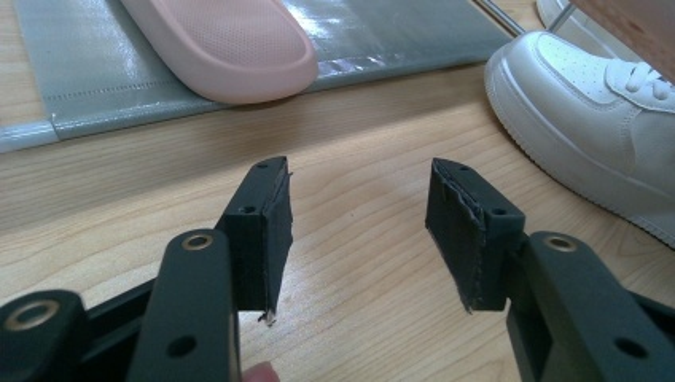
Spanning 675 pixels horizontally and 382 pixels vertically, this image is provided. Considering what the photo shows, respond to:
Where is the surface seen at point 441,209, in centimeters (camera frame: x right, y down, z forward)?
(3.1, 0.5, 10.2)

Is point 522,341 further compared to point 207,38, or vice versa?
point 207,38

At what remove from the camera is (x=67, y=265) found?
143 mm

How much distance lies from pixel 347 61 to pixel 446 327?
0.203 meters

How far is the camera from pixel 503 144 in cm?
27.7

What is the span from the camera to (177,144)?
0.626 feet

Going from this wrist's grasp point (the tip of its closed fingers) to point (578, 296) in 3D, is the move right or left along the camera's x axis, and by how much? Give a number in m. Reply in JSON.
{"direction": "right", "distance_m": 0.035}

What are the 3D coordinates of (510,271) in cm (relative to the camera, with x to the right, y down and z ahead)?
(3.9, 1.8, 7.8)

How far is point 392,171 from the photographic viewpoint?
22.5cm

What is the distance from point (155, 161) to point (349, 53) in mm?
175

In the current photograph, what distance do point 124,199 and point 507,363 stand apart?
20.5 centimetres

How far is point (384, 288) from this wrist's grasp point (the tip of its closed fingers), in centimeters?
9.0

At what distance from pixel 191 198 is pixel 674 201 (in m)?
0.312

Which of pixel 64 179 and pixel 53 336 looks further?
pixel 64 179

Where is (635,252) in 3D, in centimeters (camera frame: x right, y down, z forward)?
(21.6, 4.4, 24.9)

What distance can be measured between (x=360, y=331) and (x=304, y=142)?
116mm

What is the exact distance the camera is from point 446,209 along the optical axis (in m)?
0.098

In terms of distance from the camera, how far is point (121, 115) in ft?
0.602

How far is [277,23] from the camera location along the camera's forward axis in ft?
0.715

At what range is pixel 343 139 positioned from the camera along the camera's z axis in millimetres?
228

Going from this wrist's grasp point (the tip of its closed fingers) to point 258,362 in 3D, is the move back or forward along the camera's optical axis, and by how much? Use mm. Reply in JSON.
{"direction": "forward", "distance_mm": 35}

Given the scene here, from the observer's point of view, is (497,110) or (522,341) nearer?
(522,341)

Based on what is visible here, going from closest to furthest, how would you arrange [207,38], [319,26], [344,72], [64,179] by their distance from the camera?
1. [64,179]
2. [207,38]
3. [344,72]
4. [319,26]

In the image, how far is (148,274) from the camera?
15.0 centimetres

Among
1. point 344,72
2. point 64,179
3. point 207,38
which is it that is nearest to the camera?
point 64,179

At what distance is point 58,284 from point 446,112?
10.45 inches

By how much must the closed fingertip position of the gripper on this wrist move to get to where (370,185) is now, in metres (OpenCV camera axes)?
(0.015, 0.001, 0.105)
